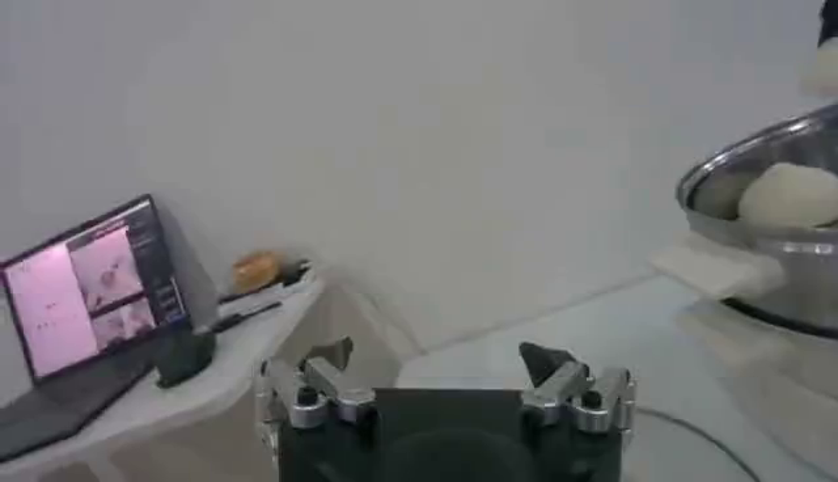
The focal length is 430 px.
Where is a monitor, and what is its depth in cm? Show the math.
Pixel: (92, 284)
Endpoints: (71, 231), (115, 349)
Apparent span = sqrt((115 - 71)**2 + (349 - 231)**2) = 126 px
Physical span ~ 23.3 cm
Distance from the camera = focal length * physical span / apparent span = 430 * 23.3 / 126 = 79.5 cm
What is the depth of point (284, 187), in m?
0.722
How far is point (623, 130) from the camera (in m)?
0.633
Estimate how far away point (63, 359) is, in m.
0.784
